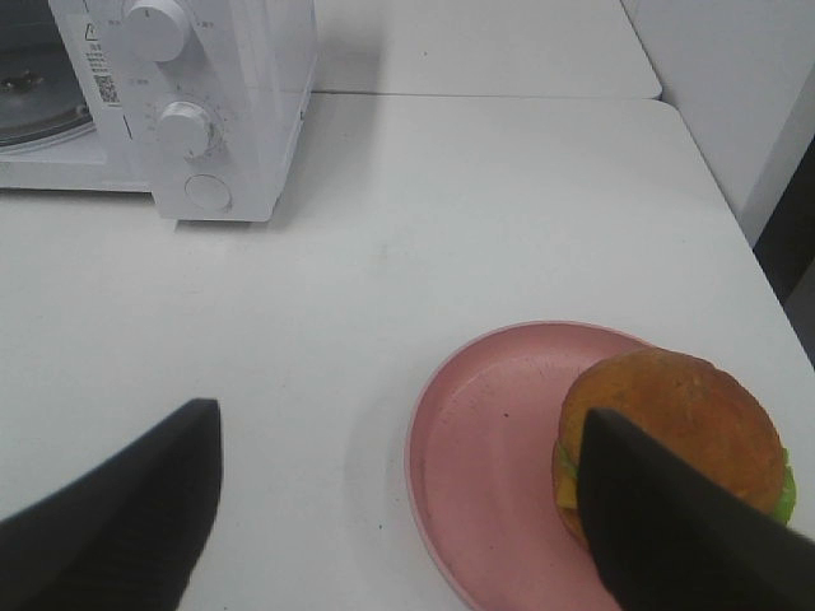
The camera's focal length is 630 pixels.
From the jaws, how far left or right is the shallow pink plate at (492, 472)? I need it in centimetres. 5cm right
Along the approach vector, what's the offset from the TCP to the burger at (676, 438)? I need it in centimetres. Around 14cm
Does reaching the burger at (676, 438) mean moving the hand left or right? Right
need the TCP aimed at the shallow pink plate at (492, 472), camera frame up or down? Down
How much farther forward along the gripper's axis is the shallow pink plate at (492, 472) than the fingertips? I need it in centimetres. Around 20cm
